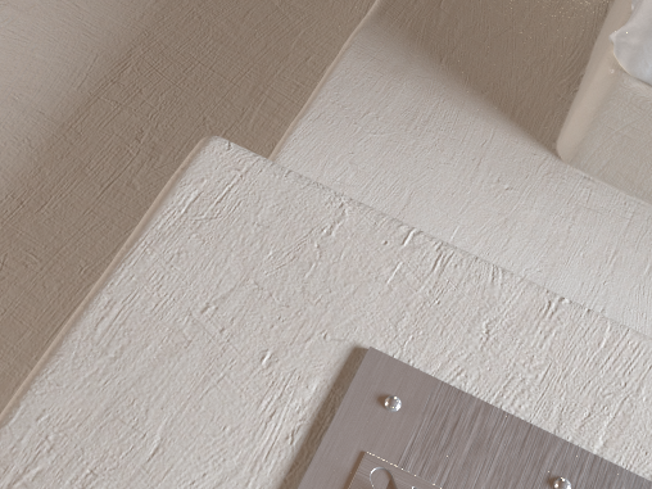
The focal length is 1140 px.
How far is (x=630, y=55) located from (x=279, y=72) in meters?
0.74

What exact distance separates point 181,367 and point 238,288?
111 mm

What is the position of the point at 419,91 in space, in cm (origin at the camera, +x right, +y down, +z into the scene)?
(16, -26, 190)

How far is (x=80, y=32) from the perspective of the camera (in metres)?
2.12

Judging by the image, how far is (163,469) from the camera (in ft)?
3.56

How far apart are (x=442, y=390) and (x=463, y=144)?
0.76 metres

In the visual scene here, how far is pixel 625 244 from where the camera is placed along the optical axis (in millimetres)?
1790

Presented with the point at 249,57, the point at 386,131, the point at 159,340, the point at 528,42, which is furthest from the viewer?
the point at 249,57

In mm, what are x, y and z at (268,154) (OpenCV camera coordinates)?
(-101, -160, 2036)

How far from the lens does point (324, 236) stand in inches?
49.5

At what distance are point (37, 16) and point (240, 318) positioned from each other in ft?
3.79

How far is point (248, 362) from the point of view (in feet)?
3.81

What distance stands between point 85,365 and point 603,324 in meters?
0.56

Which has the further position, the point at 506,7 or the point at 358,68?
the point at 506,7

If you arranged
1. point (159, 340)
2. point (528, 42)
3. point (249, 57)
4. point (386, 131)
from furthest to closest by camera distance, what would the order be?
point (249, 57) > point (528, 42) > point (386, 131) > point (159, 340)

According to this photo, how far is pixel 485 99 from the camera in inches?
75.1

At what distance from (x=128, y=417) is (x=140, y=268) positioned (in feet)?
0.56

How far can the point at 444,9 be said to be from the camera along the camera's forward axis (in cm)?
201

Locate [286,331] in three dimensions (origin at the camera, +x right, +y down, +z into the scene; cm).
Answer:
(-4, 9, 119)

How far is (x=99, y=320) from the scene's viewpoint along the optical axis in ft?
3.81

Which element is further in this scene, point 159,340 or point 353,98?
point 353,98

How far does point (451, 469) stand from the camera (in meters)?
1.12

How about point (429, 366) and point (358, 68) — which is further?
point (358, 68)
